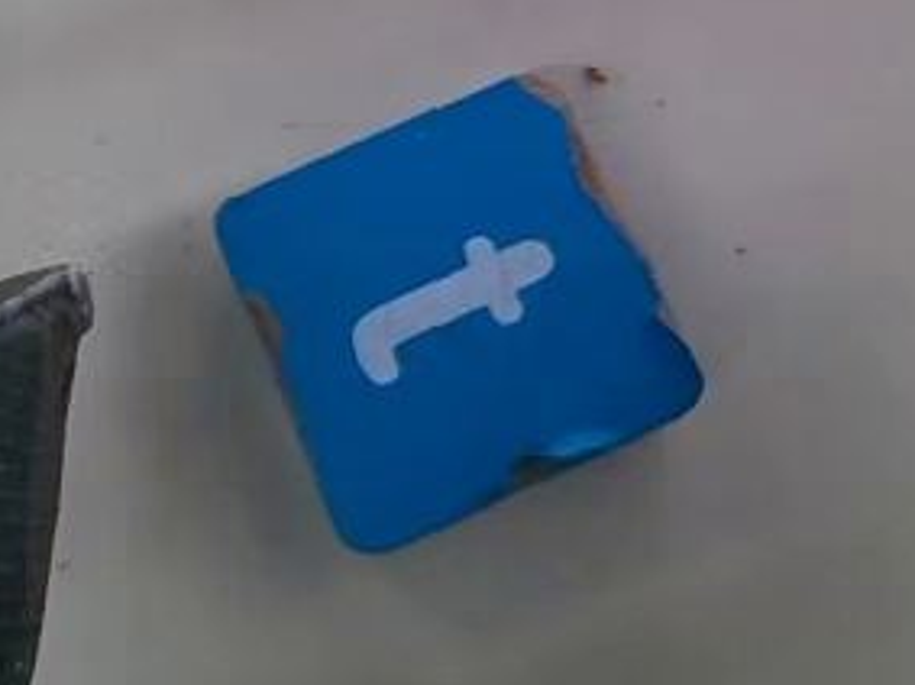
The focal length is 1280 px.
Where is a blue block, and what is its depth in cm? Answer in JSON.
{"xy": [447, 289], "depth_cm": 11.2}
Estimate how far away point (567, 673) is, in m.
0.12
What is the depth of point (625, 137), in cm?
13.3
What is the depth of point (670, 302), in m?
0.13
